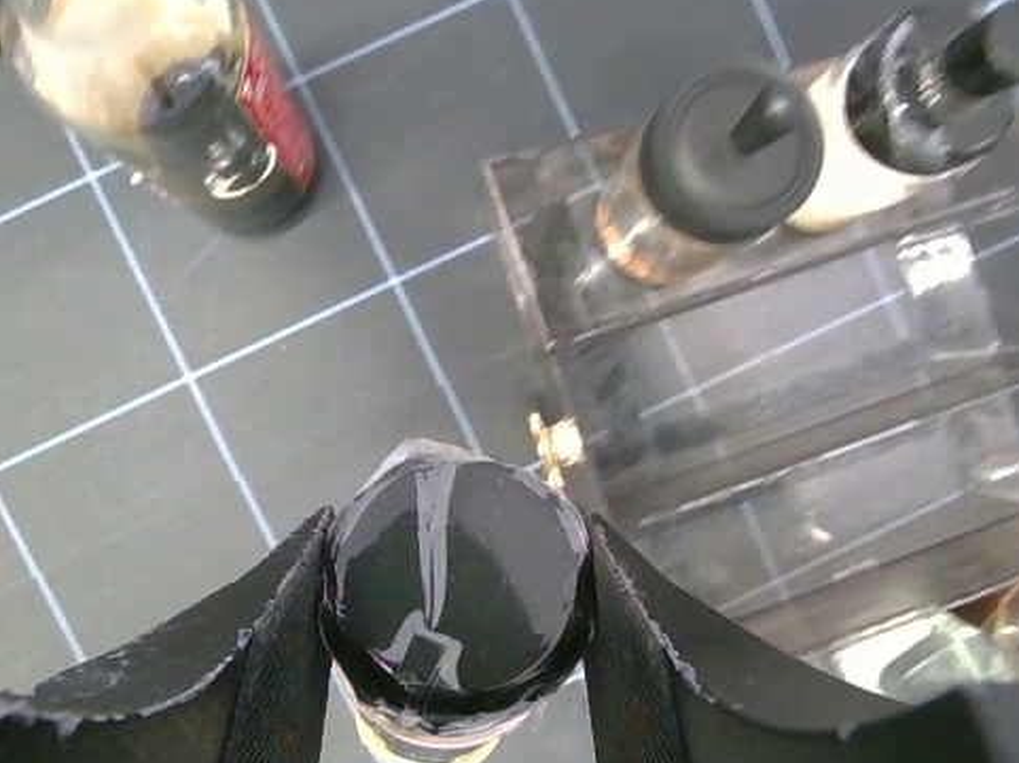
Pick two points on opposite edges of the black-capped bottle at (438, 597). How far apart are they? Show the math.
True size ~ 4.1 cm
Opposite edges: (341, 512), (549, 696)
Size in the image = sqrt((549 - 341)**2 + (696 - 512)**2) = 278 px
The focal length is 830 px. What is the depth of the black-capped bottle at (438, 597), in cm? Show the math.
Distance = focal length * true size / size in the image = 830 * 4.1 / 278 = 12.2 cm
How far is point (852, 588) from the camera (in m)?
0.41
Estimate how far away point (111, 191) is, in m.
0.39
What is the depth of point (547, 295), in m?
0.40
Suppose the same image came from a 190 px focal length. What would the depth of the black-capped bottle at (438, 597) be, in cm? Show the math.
Distance = focal length * true size / size in the image = 190 * 4.1 / 278 = 2.8 cm
